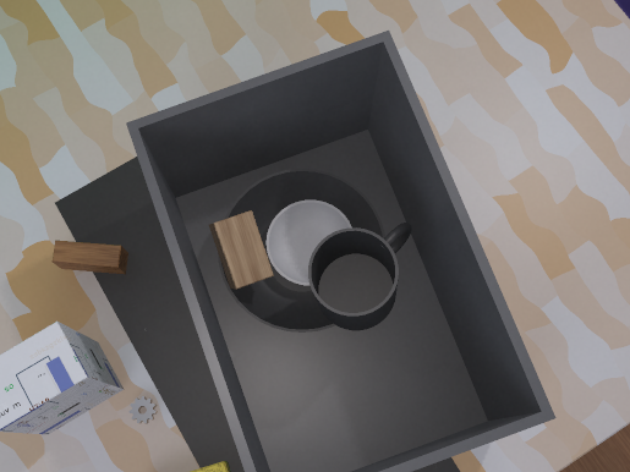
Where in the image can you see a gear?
(140, 406)

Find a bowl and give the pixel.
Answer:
[301, 236]

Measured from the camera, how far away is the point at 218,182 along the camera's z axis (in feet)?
3.226

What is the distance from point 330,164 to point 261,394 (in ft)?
0.919

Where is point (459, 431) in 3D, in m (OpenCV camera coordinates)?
(0.157, 0.213, 0.913)

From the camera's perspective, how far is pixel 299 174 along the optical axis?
937 mm

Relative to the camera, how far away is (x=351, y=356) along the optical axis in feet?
3.059

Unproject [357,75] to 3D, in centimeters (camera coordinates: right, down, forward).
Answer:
(4.2, -16.0, 84.1)

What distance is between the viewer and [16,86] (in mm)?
1018

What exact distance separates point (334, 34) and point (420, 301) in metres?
0.345

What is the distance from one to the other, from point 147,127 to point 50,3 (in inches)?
14.83

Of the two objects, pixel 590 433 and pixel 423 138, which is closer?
pixel 423 138

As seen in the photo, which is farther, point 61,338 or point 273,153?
point 273,153

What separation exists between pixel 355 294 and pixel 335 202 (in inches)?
4.67

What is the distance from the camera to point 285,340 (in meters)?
0.937

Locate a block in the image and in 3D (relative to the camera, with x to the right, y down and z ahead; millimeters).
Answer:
(91, 257), at (-250, 24, 923)

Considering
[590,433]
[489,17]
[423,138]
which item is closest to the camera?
[423,138]

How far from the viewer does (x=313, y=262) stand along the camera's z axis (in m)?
0.811

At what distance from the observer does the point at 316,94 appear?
0.848 meters

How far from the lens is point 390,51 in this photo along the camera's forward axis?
0.788 m
